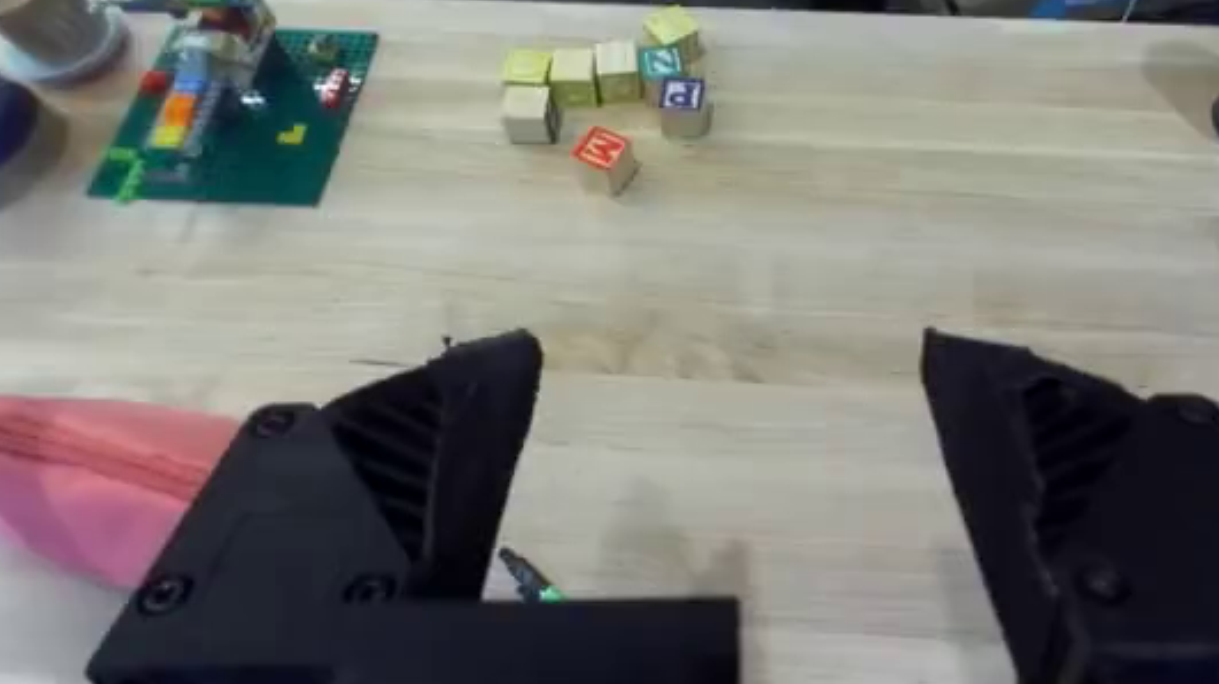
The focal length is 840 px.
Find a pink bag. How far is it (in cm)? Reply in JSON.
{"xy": [76, 490], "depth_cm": 39.9}
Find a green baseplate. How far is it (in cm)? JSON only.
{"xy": [223, 129], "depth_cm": 59.6}
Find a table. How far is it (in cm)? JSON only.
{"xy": [946, 187], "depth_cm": 57.2}
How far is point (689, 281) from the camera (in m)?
0.54
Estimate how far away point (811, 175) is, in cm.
57.8
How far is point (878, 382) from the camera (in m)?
0.50
